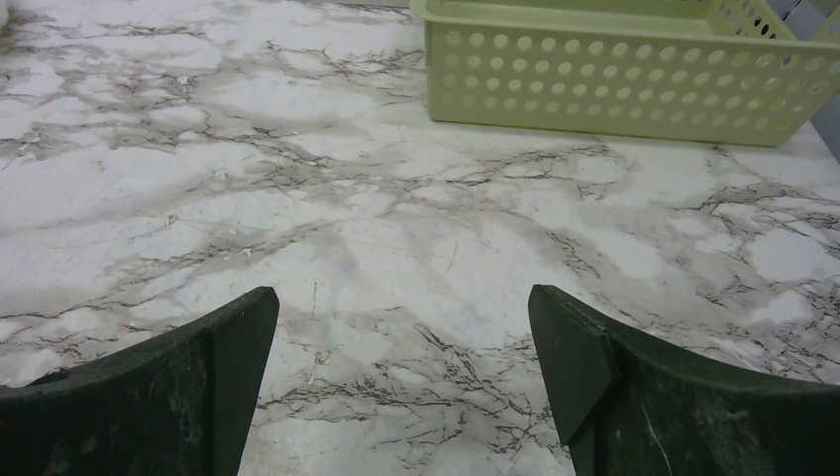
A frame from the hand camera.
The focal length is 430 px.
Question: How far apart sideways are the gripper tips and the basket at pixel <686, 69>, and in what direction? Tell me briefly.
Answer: It's 17.6 cm to the right.

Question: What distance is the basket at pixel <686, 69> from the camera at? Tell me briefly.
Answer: It's about 26.9 cm away.

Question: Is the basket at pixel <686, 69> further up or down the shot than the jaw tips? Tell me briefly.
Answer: In the shot, the basket at pixel <686, 69> appears further up.

